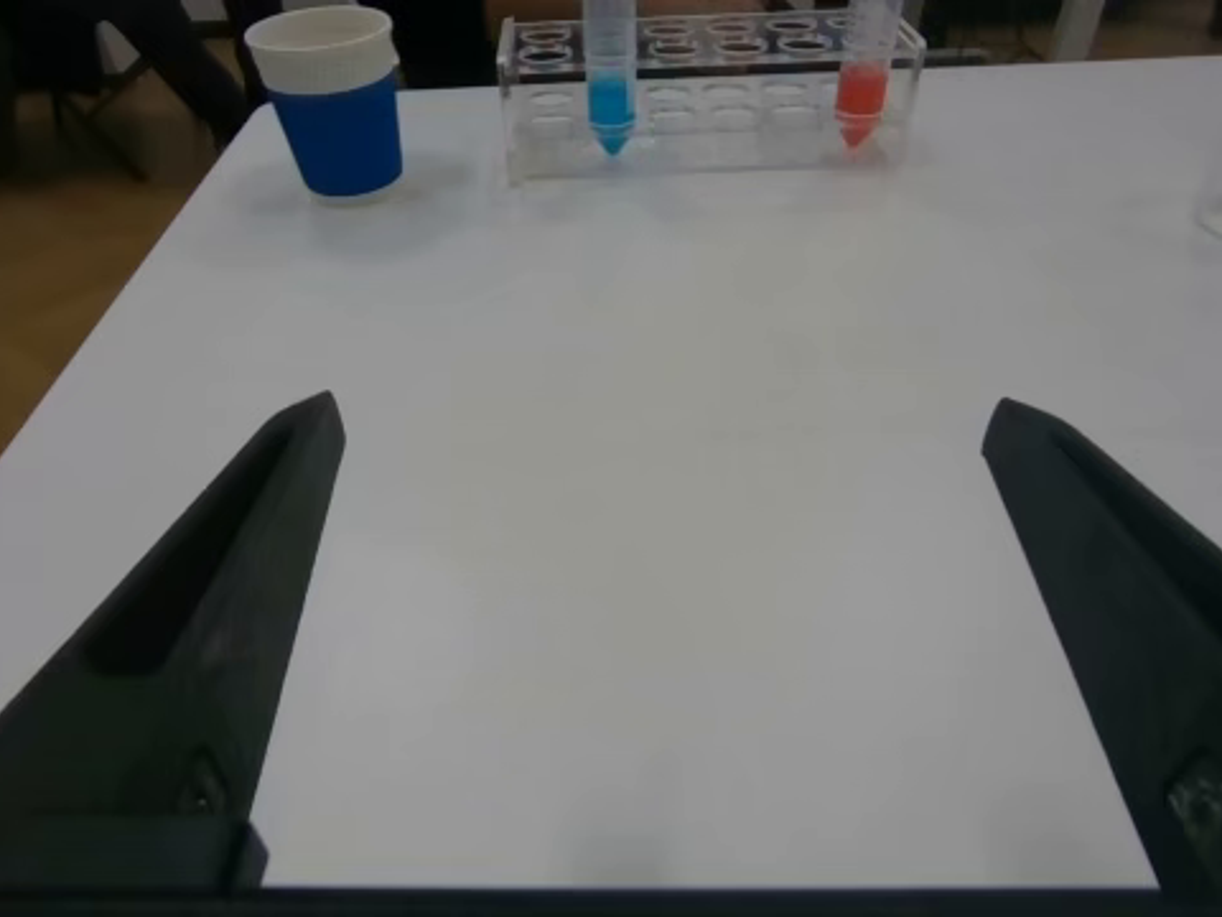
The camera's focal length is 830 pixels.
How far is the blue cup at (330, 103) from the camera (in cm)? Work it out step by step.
Actual size ~ 6.3 cm
Edge pixels: (277, 112), (395, 94)
Size in the image = sqrt((395 - 277)**2 + (112 - 94)**2) = 119 px
Distance from the camera = focal length * actual size / size in the image = 830 * 6.3 / 119 = 43.9 cm
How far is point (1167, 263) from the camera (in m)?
0.410
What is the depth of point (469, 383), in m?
0.354
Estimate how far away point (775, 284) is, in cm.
40.5
